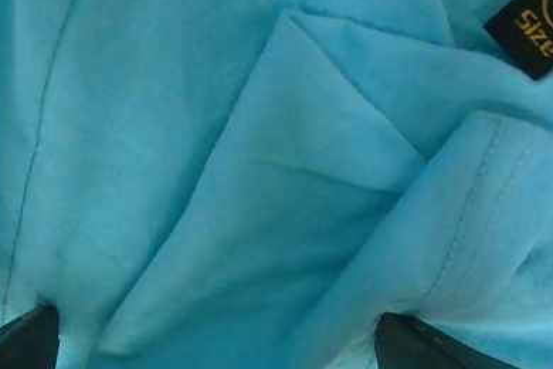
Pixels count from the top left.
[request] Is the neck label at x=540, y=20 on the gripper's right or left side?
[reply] right
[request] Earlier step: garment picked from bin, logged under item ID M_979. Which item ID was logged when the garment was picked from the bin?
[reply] The garment was logged under item ID M_979.
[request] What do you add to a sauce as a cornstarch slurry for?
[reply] To thicken it
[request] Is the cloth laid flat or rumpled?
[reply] Rumpled, with loose folds
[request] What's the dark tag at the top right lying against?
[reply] The dark tag is against the blue fabric.
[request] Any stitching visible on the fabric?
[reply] Yes, there are lines of stitching on the fabric.
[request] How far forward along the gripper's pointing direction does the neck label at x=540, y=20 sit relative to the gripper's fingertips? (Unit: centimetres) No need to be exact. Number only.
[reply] 2
